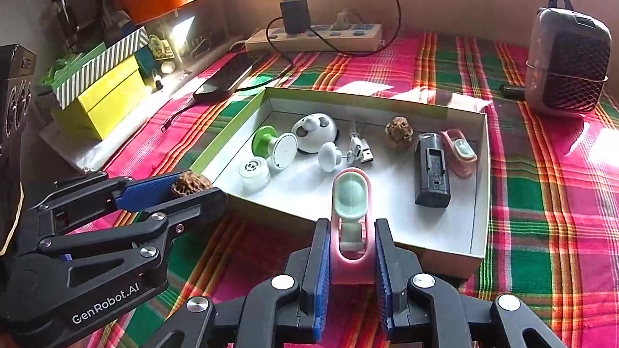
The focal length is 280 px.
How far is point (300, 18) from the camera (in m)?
0.452
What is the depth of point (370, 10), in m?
0.502
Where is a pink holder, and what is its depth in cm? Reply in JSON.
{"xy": [346, 272], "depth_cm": 10.1}
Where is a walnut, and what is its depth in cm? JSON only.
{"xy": [187, 183], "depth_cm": 14.3}
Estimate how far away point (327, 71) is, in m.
0.391
